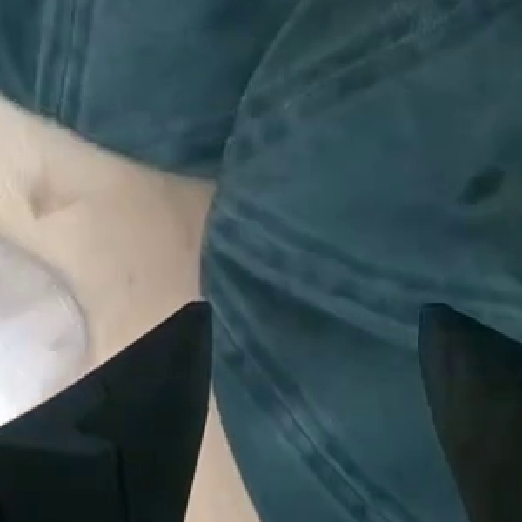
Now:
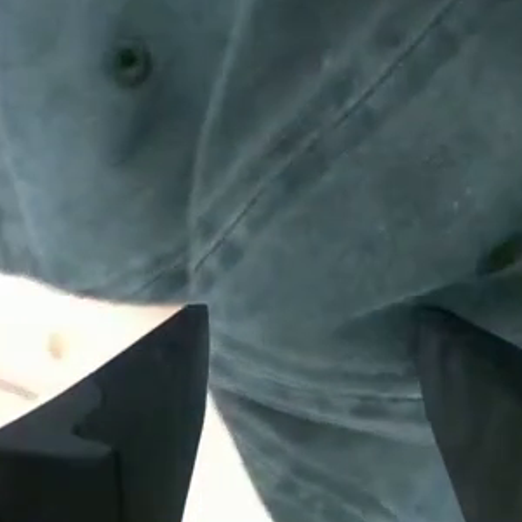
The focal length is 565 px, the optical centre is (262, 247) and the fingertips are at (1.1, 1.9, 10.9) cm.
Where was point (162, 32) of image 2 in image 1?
out of view
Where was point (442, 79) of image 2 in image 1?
[475, 40]
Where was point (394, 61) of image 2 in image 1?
[446, 19]
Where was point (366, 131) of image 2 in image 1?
[410, 63]
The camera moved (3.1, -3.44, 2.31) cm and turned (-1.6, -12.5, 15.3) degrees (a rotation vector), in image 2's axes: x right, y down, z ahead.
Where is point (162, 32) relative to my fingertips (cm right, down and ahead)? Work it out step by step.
Same point in image 1: out of view, so can't triangulate
Depth ≈ 10.2 cm
Right of the camera = (x − centre x) × depth ÷ focal length = (162 − 262) × 10.2 ÷ 565 = -1.8 cm
Down from the camera = (y − centre y) × depth ÷ focal length = (32 − 247) × 10.2 ÷ 565 = -3.9 cm
From the fingertips = (right, down, depth) − fingertips = (-1.8, -3.9, 10.2) − (1.1, 1.9, 10.9) = (-2.9, -5.8, -0.7) cm
Between the fingers? no
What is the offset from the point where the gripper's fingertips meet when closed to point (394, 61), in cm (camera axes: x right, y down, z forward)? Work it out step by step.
Same point in image 1: (446, 19)
Lens distortion: small
With the camera's turn undone = (446, 19) rotated by (1.6, 12.5, -15.3) degrees = (518, -83)
Parallax in y = -83 − 61 = -144 px
Pixels from centre = -83 − 247 = -330 px
Depth = (focal length × move down − pixels from centre × move ahead) ÷ parallax = (565 × (-3.44) − (-330) × 2.31) ÷ (-144) = (-1943.6 − (-762.3)) ÷ (-144) = -1181.3 ÷ (-144) = 8.2 cm
Right of the camera = (x − centre x) × depth ÷ focal length = (394 − 262) × 8.2 ÷ 565 = 1.9 cm
Down from the camera = (y − centre y) × depth ÷ focal length = (61 − 247) × 8.2 ÷ 565 = -2.7 cm
From the fingertips = (right, down, depth) − fingertips = (1.9, -2.7, 8.2) − (1.1, 1.9, 10.9) = (0.8, -4.6, -2.7) cm
Between the fingers? no
